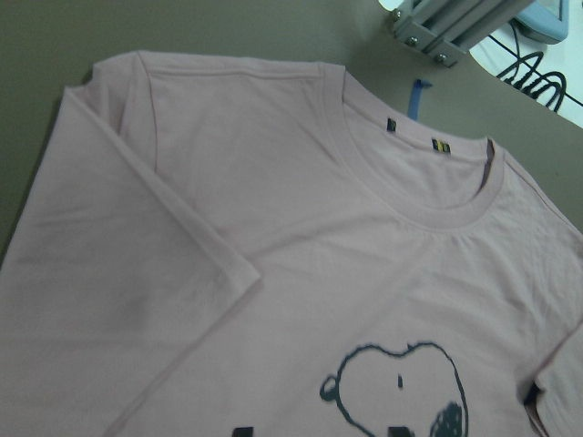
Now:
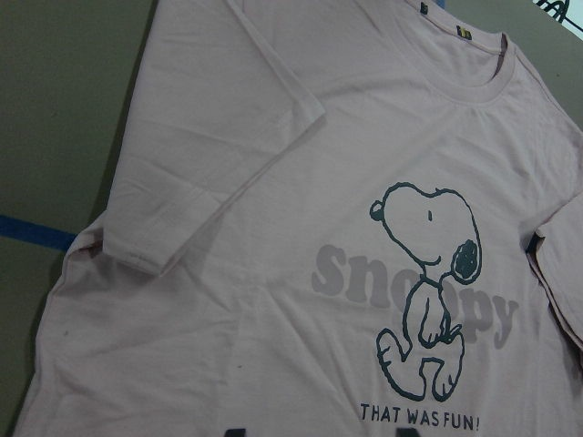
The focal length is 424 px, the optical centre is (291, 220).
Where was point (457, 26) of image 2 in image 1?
[433, 140]
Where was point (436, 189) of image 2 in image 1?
[408, 346]
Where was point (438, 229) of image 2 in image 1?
[411, 397]
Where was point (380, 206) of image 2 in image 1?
[334, 382]
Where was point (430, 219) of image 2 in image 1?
[400, 386]
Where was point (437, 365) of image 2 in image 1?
out of view
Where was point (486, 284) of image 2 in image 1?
out of view
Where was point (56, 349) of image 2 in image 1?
out of view
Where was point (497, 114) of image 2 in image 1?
[484, 235]
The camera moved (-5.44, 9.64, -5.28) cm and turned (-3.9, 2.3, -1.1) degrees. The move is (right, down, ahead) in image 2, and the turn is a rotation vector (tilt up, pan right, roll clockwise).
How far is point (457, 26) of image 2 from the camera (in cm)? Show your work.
Same point in image 1: (433, 140)
Lens distortion: small
Without the rotation = (433, 140) rotated by (3.9, -2.3, 1.1) degrees = (418, 113)
Shift in y = 113 - 26 = 87 px
Pixels from centre = 113 - 220 = -107 px
Depth = (focal length · move down - pixels from centre · move ahead) / shift = (424 · 9.64 - (-107) · (-5.28)) / 87 = (4087.36 - 564.96) / 87 = 3522.4 / 87 = 40.5 cm
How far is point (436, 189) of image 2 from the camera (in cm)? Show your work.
Same point in image 1: (408, 346)
Lens distortion: small
Without the rotation = (408, 346) rotated by (3.9, -2.3, 1.1) degrees = (386, 316)
Shift in y = 316 - 189 = 127 px
Pixels from centre = 316 - 220 = 96 px
Depth = (focal length · move down - pixels from centre · move ahead) / shift = (424 · 9.64 - 96 · (-5.28)) / 127 = (4087.36 - (-506.88)) / 127 = 4594.24 / 127 = 36.2 cm
